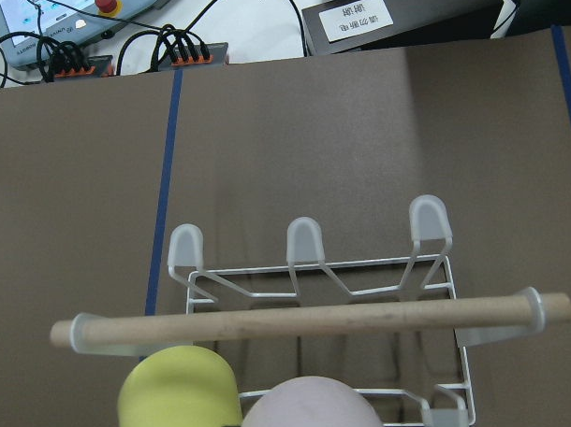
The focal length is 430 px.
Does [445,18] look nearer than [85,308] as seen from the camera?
No

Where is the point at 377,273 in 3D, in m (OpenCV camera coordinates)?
(0.081, 0.053, 0.380)

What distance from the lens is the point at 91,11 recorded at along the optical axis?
2.119 ft

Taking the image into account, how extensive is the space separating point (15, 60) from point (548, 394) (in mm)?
770

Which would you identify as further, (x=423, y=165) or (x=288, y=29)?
(x=288, y=29)

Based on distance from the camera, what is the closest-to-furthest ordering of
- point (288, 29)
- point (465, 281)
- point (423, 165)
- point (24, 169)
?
point (465, 281) → point (423, 165) → point (24, 169) → point (288, 29)

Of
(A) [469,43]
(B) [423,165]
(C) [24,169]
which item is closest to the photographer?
(B) [423,165]

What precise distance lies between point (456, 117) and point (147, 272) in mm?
334

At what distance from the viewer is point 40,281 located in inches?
16.82

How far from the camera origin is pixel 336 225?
402 millimetres

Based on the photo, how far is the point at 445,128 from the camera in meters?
0.419

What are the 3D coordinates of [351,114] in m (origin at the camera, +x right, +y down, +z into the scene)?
(0.067, -0.101, 0.440)

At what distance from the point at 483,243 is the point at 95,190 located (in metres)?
0.383

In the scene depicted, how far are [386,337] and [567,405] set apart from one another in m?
0.141

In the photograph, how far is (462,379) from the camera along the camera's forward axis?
0.341 meters

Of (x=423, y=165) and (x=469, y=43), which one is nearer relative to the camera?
(x=423, y=165)

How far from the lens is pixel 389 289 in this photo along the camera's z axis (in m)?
0.371

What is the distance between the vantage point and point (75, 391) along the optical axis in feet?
1.262

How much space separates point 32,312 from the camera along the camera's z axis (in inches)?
16.42

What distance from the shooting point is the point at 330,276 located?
0.380 metres

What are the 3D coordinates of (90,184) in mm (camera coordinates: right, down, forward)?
(-205, -31, 457)

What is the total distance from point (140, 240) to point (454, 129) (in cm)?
32.4

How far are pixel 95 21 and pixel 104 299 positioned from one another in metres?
0.446
